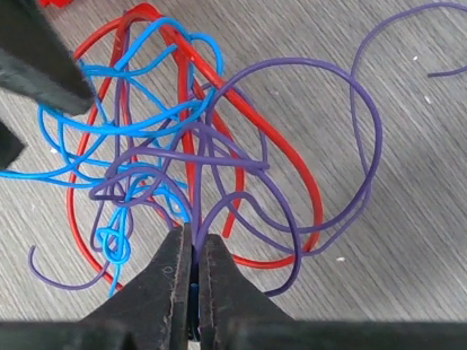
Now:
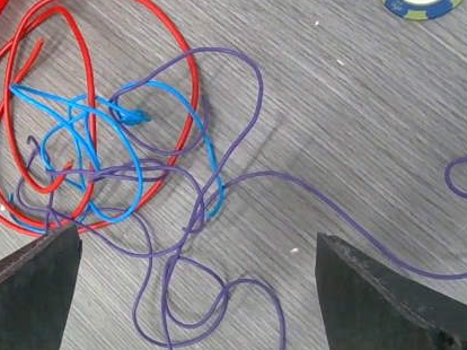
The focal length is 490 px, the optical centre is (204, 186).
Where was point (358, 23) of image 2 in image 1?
[453, 68]
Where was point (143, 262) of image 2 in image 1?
hidden
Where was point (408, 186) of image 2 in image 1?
[461, 227]
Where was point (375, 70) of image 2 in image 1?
[457, 115]
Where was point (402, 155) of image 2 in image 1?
[462, 197]
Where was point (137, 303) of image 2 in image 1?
hidden
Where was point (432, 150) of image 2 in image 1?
out of view
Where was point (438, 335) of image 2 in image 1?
on the gripper
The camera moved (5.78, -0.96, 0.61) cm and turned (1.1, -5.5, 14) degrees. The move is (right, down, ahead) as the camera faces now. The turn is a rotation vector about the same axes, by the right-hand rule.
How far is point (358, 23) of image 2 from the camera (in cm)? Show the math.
In image 1: (453, 68)
Lens distortion: small
With the camera's turn undone = (453, 68) rotated by (-1.1, 5.5, -14) degrees = (476, 7)
Disparity in x = 476 - 358 = 118 px
Pixels from centre = 476 - 204 = 272 px
Depth = (focal length * move right - pixels from centre * move ahead) / disparity = (490 * 5.78 - 272 * 0.61) / 118 = (2832.2 - 165.92) / 118 = 2666.28 / 118 = 22.6 cm
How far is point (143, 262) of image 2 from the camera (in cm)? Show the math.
In image 1: hidden, so can't triangulate
Depth: about 26.4 cm
